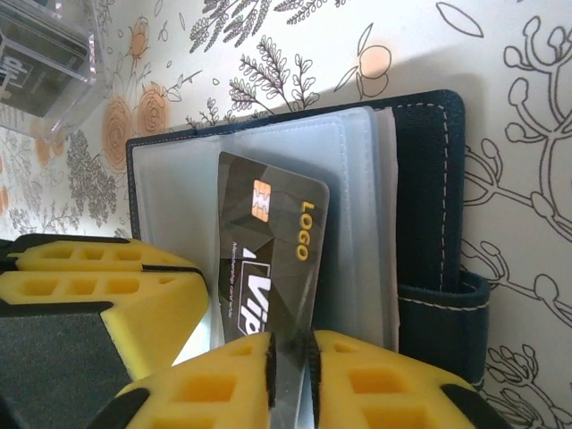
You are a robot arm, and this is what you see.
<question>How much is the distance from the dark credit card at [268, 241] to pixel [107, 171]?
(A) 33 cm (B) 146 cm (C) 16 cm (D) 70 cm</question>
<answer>(C)</answer>
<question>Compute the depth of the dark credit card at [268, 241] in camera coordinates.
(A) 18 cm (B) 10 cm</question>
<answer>(B)</answer>
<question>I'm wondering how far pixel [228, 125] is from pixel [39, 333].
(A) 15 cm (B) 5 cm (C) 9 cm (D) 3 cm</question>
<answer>(C)</answer>
